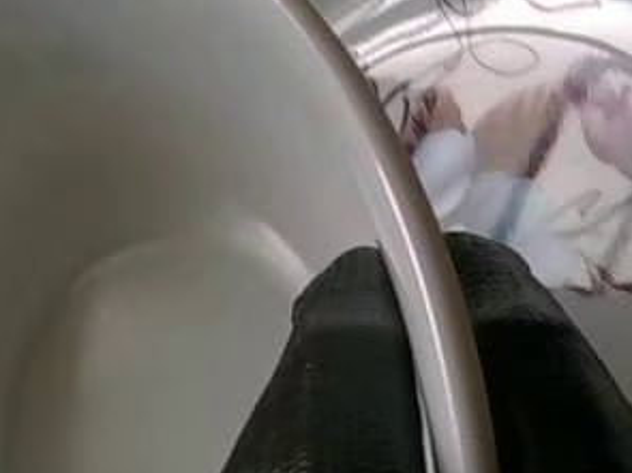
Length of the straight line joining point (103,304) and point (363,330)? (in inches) Around 3.2 inches.
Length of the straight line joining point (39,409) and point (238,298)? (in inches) Around 1.8 inches.
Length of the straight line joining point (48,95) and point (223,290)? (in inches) Around 1.5 inches.
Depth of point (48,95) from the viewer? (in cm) Around 12.7 centimetres.
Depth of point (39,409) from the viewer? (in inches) Around 5.8 inches.
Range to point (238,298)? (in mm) Around 127 millimetres.
